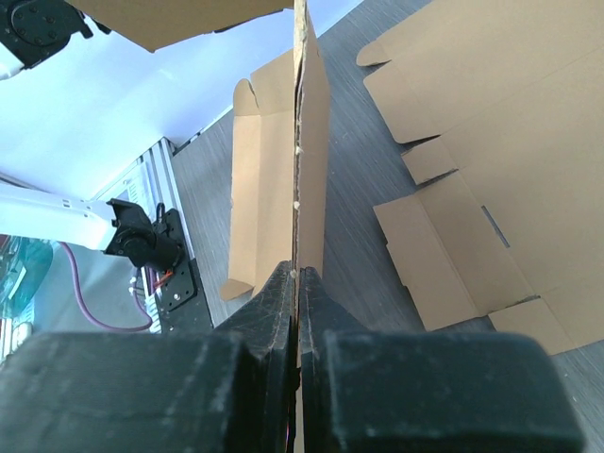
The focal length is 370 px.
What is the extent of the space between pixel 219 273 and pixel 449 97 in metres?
0.445

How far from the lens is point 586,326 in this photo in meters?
0.359

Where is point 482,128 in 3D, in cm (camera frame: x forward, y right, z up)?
(48.3, 23.6, 12.8)

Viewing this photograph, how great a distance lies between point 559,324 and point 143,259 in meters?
0.564

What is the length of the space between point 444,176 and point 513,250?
0.128 metres

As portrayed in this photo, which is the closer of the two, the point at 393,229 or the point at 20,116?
the point at 393,229

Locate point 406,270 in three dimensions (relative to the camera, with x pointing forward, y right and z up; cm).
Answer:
(46.1, 12.8, -5.5)

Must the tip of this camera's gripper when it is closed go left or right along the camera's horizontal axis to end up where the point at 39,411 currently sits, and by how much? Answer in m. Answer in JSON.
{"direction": "left", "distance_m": 0.019}

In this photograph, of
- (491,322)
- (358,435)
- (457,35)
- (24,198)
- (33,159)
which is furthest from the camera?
(33,159)

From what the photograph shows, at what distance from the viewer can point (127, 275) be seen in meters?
0.728

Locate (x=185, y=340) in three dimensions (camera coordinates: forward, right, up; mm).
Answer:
(34, -11, -11)

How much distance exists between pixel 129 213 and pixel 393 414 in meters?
0.612

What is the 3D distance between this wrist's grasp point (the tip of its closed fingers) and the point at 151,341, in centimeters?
11.6

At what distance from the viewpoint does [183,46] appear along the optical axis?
0.701m

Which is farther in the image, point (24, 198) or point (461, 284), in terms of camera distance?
point (24, 198)

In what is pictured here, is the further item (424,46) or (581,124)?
(424,46)

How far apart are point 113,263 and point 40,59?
1.590 feet

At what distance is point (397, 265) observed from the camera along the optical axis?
464mm

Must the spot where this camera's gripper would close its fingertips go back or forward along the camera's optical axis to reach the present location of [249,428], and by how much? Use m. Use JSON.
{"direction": "back", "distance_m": 0.099}

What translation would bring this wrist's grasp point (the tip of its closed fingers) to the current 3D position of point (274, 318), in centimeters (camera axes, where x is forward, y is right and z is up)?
(-6.1, -0.4, -0.4)

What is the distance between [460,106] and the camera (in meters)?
0.511

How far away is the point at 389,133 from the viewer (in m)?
0.552

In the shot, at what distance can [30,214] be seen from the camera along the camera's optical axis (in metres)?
0.471

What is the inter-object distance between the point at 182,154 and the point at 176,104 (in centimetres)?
11.1

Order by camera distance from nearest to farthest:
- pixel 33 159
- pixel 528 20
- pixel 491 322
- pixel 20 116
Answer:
pixel 491 322, pixel 528 20, pixel 20 116, pixel 33 159

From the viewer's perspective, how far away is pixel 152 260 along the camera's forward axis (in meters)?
0.608

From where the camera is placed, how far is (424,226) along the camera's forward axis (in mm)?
471
